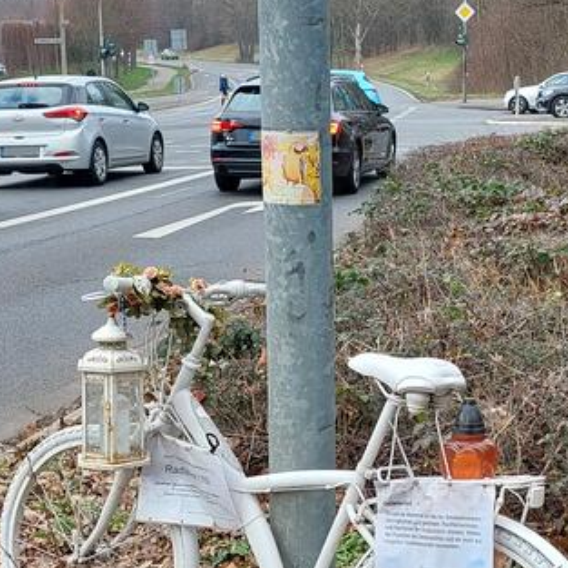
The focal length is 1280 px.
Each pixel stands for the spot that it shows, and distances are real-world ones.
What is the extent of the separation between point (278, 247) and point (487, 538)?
946 mm

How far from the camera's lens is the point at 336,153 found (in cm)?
1752

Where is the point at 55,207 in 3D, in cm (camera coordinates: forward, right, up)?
(1712, -297, 99)

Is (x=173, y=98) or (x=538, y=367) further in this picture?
(x=173, y=98)

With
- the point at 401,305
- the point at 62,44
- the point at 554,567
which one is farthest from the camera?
the point at 62,44

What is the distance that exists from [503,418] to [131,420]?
157 centimetres

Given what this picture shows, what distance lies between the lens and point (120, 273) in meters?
3.73

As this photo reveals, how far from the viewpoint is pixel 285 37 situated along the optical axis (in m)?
3.27

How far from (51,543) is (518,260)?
12.3ft

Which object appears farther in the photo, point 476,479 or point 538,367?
point 538,367

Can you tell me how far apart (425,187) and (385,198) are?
37 centimetres

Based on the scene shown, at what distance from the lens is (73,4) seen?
2989 inches

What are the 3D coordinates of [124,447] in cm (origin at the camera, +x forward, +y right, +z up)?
(351, -43, -44)

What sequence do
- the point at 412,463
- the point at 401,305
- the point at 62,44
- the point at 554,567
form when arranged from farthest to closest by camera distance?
the point at 62,44 → the point at 401,305 → the point at 412,463 → the point at 554,567

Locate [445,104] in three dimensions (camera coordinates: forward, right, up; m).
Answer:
(58.14, 7.35, 8.18)

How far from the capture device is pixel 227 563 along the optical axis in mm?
4474

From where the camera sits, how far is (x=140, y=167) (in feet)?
77.3

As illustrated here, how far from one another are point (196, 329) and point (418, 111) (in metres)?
48.5

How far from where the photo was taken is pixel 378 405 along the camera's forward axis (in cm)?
500

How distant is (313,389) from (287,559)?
0.46m

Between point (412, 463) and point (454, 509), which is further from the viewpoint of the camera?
point (412, 463)

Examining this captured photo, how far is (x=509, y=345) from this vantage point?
206 inches

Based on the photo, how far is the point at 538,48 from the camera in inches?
2390
